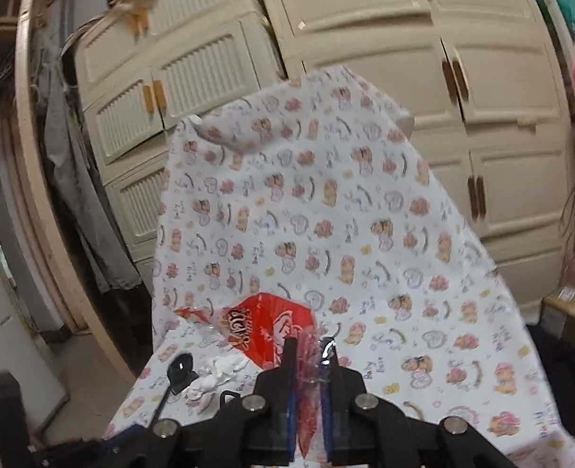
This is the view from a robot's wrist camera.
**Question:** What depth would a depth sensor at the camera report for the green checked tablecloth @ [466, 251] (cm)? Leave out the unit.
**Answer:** No green checked tablecloth in this image

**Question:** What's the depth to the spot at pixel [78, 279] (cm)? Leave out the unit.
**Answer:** 59.4

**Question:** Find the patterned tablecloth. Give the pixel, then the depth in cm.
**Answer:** [358, 245], 47.0 cm

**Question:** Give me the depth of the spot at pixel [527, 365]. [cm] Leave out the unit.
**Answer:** 20.8

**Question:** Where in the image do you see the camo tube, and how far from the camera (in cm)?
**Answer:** Not in frame

